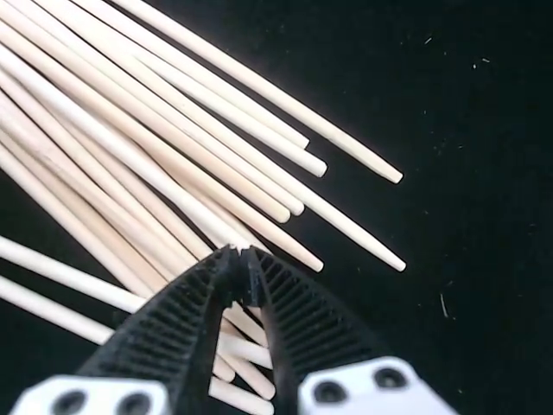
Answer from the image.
The distance separating the point at <361, 360> and the chopsticks at pixel <155, 148> is roughly 95 millimeters.
The 3D distance between the point at <468, 118> and the point at <346, 132> comes to 51 millimeters.
Looking through the camera, the point at <110, 28> is about 141 millimeters away.
